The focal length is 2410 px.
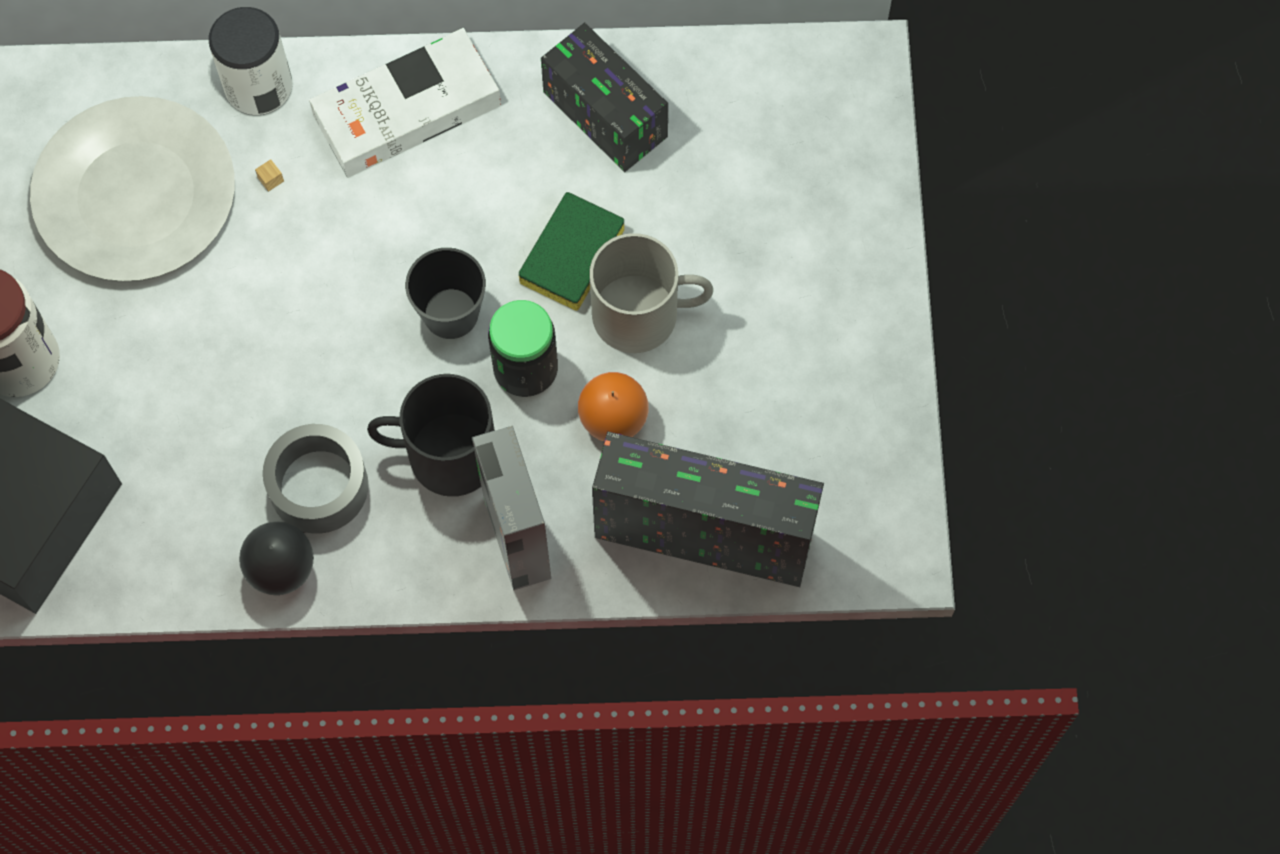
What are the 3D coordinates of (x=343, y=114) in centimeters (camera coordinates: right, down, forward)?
(-31.5, -33.2, 256.0)

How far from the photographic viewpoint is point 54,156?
2.566 meters

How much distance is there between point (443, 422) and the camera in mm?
2475

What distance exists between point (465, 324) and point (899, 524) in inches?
19.18

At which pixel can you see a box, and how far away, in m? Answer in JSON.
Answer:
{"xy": [604, 97], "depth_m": 2.521}

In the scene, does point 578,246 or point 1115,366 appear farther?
point 1115,366

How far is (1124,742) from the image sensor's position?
327.3cm

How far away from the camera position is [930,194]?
355.8cm

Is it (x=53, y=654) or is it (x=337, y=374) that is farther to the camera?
(x=53, y=654)

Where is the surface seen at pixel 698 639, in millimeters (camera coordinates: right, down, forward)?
(81, 293, 3322)

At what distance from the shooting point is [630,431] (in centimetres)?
243.1

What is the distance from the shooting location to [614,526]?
2383 mm

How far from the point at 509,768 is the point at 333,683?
4.577 ft

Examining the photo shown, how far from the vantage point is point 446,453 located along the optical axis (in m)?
2.463

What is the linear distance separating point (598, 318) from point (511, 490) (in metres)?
0.279

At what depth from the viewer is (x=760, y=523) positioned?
227.7cm

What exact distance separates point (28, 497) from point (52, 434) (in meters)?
0.068

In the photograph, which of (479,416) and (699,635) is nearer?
(479,416)
